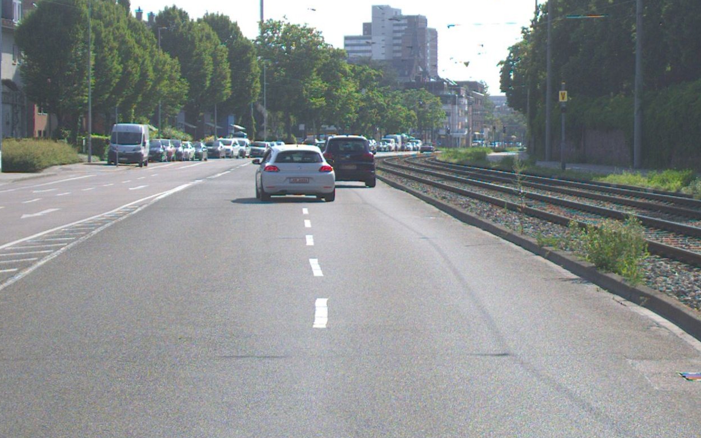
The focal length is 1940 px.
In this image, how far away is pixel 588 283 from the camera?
798 inches

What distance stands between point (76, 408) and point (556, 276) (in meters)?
10.8

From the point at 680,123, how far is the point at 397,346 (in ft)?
219

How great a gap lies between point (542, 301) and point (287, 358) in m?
5.15

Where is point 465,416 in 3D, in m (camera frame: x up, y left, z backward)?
(-1.08, -0.63, -10.65)

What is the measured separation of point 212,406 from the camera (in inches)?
432

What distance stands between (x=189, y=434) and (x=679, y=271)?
39.2ft

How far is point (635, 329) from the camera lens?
15.5m

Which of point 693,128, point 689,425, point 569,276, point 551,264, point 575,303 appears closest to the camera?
point 689,425

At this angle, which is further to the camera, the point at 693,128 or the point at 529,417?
the point at 693,128

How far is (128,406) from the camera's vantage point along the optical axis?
10.9m

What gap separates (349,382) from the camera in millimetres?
12157

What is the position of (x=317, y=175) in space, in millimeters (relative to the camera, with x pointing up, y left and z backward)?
(1035, 795, -45968)

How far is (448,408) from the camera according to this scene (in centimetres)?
1125

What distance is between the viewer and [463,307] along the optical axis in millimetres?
17564

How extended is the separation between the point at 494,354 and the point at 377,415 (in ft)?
10.3

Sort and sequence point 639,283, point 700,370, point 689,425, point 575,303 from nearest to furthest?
1. point 689,425
2. point 700,370
3. point 575,303
4. point 639,283

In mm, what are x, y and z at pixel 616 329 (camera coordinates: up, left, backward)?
(-879, -2141, -15562)

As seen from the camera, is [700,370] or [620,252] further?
[620,252]

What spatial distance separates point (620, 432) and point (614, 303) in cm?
780

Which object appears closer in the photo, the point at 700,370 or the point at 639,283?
the point at 700,370

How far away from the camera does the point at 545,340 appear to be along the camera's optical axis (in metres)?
14.8

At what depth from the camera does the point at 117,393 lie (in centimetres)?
1152
